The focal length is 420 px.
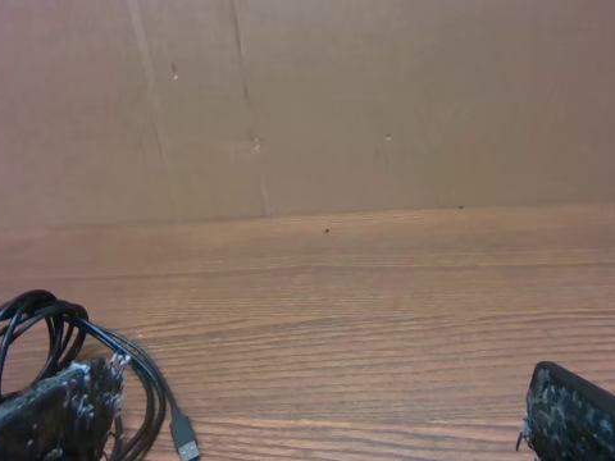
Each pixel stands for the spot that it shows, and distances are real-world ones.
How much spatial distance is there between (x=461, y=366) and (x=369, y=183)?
1.102 feet

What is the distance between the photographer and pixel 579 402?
7.5 cm

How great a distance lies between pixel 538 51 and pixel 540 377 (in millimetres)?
546

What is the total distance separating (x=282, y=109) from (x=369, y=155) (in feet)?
0.456

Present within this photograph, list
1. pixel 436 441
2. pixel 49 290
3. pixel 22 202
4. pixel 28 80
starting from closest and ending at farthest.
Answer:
pixel 436 441
pixel 49 290
pixel 28 80
pixel 22 202

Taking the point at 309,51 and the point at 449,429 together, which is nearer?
the point at 449,429

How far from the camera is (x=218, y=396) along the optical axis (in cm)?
33.6

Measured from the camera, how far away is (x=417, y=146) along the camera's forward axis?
579 millimetres

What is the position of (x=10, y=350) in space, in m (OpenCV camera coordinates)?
(-0.296, 0.120, 0.428)

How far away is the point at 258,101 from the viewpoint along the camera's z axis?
0.584 meters

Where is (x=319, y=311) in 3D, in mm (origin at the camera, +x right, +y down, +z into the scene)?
(13, 82, 421)

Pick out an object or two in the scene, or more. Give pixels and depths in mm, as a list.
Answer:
- cardboard wall [433, 103]: 550 mm

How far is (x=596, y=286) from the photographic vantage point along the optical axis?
39.8cm

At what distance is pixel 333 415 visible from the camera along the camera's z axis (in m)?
0.305

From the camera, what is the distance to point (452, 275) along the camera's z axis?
0.448 m

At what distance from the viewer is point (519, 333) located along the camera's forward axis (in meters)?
0.353

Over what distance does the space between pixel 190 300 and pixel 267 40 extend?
34.6cm

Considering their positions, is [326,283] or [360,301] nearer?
[360,301]
